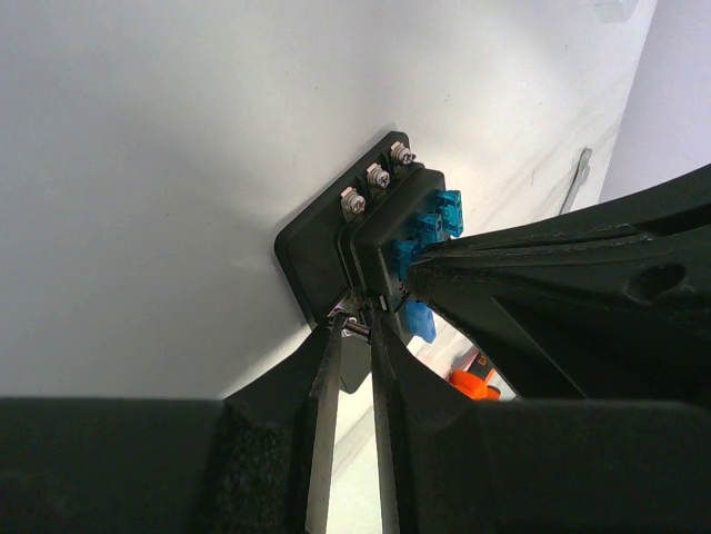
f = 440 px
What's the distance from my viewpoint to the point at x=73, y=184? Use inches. That's 3.1 in.
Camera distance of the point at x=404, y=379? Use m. It's about 0.089 m away.
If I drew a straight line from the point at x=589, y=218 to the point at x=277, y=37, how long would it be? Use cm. Just about 8.5 cm.
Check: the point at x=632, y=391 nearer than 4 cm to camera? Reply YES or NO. NO
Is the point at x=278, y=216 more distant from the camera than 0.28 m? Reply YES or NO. NO
